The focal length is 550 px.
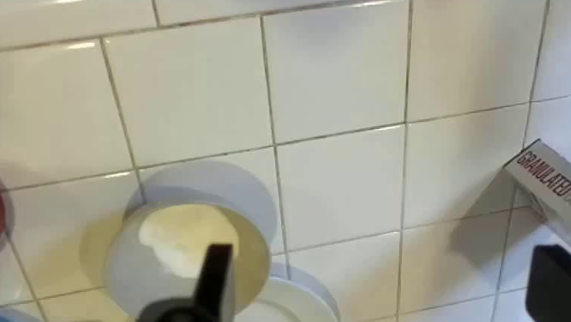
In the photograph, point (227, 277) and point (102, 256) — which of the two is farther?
point (102, 256)

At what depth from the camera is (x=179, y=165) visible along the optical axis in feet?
1.423

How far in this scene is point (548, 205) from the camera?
0.442 m

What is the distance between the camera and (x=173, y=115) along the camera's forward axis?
0.413m

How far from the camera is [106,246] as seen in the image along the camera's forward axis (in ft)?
1.504

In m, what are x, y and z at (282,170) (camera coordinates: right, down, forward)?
(-0.002, 0.008, 0.455)

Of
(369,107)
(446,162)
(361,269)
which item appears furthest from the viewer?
(361,269)

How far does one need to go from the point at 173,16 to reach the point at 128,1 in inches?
1.16

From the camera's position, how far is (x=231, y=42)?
1.298ft

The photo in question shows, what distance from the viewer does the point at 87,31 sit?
373mm

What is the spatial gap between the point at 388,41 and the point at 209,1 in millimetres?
135

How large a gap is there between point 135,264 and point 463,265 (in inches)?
12.67

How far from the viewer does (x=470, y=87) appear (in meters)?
0.452

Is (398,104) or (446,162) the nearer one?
(398,104)

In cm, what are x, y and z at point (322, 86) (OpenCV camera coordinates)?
(2.8, -5.6, 42.6)

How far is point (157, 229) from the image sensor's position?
44.6cm

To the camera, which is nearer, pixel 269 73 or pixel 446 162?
pixel 269 73

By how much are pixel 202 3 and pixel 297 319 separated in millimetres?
305

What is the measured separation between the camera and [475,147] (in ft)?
1.583

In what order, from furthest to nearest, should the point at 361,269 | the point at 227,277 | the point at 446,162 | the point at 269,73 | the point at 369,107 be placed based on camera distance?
the point at 361,269 → the point at 446,162 → the point at 369,107 → the point at 269,73 → the point at 227,277

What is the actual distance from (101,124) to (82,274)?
0.143m

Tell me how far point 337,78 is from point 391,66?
43mm

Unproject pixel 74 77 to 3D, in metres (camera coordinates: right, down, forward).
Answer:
(-0.146, -0.057, 0.385)
